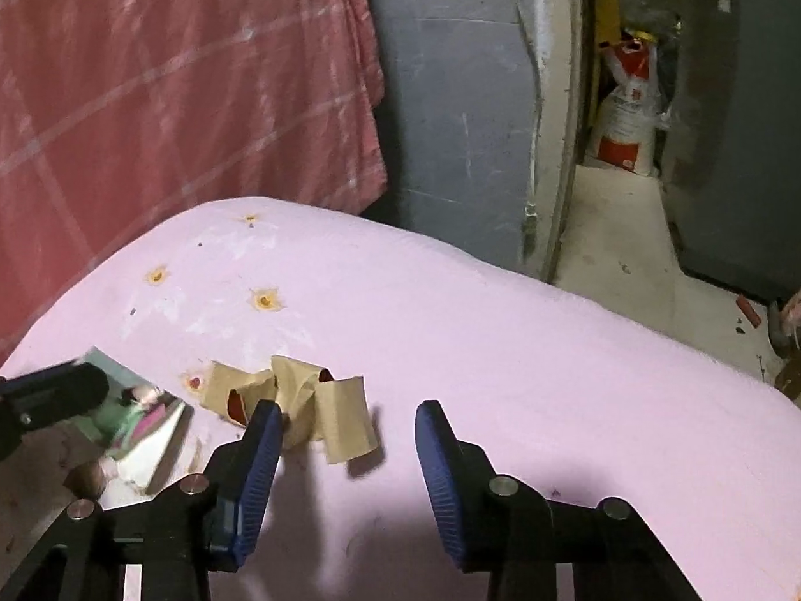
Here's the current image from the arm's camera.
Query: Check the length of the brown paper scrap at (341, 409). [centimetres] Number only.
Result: 2.5
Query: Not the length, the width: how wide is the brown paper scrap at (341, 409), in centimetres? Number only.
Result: 1.6
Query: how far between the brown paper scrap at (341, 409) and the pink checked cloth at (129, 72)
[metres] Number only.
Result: 0.273
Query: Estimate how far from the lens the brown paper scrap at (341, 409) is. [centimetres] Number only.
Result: 11.4
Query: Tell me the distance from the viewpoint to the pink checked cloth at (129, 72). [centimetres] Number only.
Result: 21.5
